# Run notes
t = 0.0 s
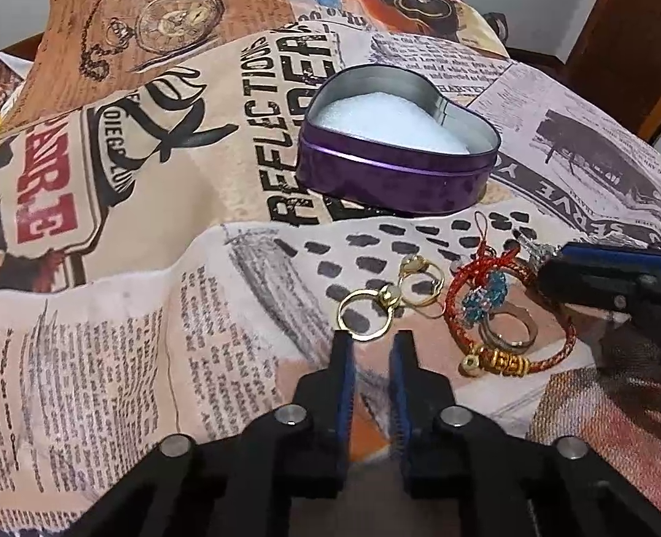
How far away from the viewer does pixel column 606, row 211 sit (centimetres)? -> About 19 centimetres.
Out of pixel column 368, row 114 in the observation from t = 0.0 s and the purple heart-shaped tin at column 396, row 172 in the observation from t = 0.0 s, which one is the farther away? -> Pixel column 368, row 114 in the observation from t = 0.0 s sits farther back.
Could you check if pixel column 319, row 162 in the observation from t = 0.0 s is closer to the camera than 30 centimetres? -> yes
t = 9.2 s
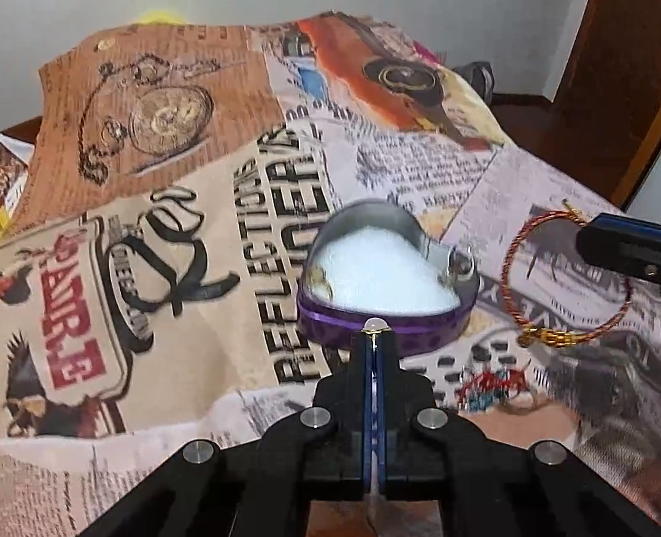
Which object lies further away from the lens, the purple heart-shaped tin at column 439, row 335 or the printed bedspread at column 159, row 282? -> The printed bedspread is the farther one.
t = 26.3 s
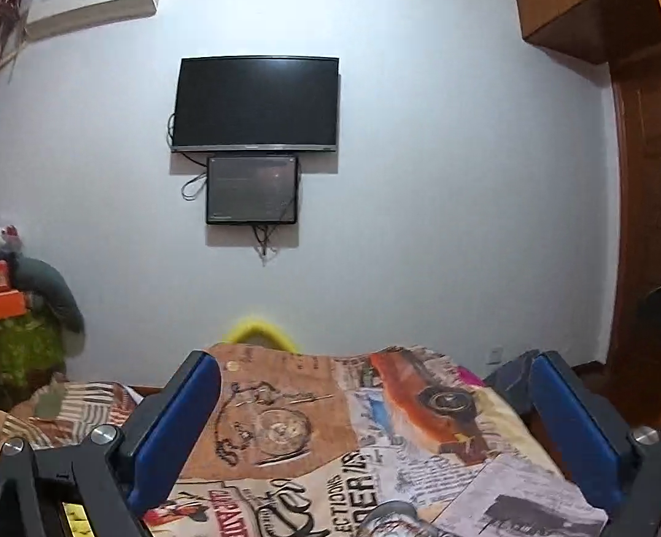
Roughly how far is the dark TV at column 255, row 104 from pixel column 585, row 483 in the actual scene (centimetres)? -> Straight line: 164 centimetres.
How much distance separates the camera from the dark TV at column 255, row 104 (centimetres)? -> That's 147 centimetres.
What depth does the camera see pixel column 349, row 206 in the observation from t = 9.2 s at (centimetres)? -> Pixel column 349, row 206 in the observation from t = 9.2 s sits about 24 centimetres away.
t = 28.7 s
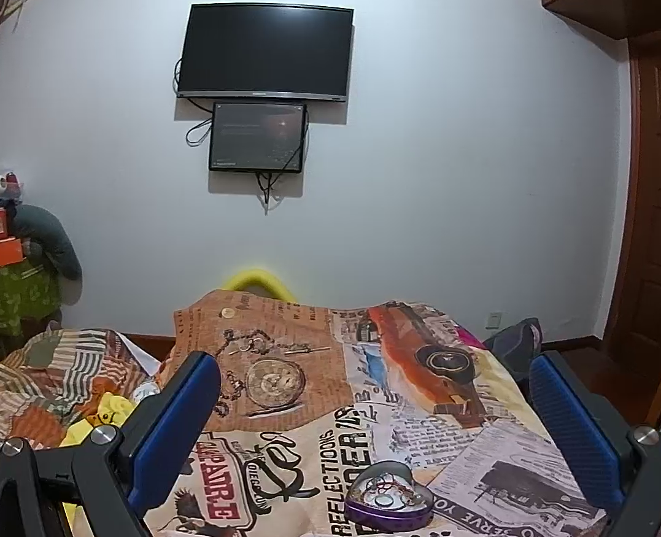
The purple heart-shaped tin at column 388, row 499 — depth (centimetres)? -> 37 centimetres, roughly.
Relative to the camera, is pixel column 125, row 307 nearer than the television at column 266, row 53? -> no
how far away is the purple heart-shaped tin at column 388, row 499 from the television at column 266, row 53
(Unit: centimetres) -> Estimated: 154 centimetres.
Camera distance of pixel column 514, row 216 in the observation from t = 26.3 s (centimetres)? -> I'd say 175 centimetres.
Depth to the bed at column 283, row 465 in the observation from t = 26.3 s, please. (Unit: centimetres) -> Estimated at 67 centimetres.
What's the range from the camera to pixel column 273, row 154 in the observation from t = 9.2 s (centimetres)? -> About 30 centimetres from the camera.
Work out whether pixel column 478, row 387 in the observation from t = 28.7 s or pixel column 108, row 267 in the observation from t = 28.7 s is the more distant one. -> Pixel column 108, row 267 in the observation from t = 28.7 s is further.
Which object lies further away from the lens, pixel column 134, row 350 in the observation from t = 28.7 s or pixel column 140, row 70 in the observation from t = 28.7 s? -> That would be pixel column 140, row 70 in the observation from t = 28.7 s.
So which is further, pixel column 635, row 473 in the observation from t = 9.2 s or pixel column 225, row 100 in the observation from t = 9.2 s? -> Pixel column 225, row 100 in the observation from t = 9.2 s, it's more distant.
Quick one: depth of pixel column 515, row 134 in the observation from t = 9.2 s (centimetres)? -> About 164 centimetres.
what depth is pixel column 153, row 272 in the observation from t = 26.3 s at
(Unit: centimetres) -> Approximately 158 centimetres.
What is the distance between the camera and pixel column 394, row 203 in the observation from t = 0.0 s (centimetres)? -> Depth: 17 centimetres.
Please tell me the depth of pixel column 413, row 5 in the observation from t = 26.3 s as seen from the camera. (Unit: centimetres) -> About 155 centimetres from the camera.
